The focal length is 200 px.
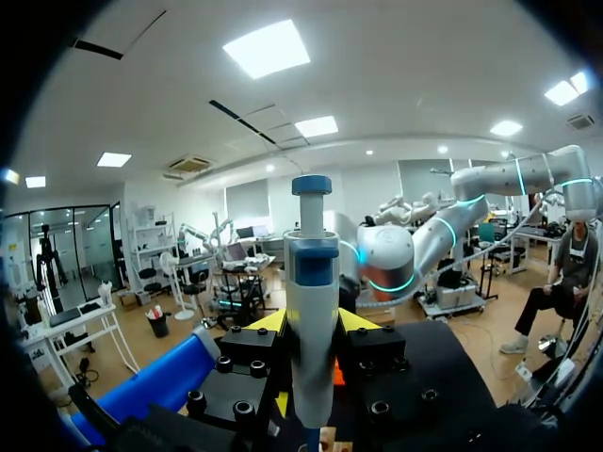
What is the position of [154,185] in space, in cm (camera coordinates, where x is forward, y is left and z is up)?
(366.6, 378.9, 121.7)

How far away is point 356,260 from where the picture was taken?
0.349 meters

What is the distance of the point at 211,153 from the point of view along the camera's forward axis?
3184 mm

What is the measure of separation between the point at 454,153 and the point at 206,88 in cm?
530.8

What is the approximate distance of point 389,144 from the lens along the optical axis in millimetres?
3482

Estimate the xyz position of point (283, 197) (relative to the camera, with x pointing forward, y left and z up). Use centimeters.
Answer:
(555.1, 78.1, 109.1)

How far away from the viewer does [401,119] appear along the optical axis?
2.535 meters

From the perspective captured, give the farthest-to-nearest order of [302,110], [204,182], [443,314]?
[204,182] → [302,110] → [443,314]

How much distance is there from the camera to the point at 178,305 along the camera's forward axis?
2754 mm

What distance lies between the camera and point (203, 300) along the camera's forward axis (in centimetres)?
291.1

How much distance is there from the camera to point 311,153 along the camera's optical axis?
385.3 centimetres

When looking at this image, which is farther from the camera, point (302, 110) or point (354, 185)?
point (354, 185)

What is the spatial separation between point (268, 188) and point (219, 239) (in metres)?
3.082

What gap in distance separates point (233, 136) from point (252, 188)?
3.120 metres

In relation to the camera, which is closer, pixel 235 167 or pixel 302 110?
pixel 302 110

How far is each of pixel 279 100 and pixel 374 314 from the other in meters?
2.526

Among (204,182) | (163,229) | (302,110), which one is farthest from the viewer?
(204,182)

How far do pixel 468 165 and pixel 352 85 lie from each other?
4779mm

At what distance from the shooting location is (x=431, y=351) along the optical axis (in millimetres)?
443

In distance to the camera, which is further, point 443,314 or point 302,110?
point 302,110

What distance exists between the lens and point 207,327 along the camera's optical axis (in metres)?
2.095

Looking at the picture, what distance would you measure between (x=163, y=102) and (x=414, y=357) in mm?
2705

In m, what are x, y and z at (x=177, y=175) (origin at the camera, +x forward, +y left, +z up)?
(3.707, 3.060, 1.387)
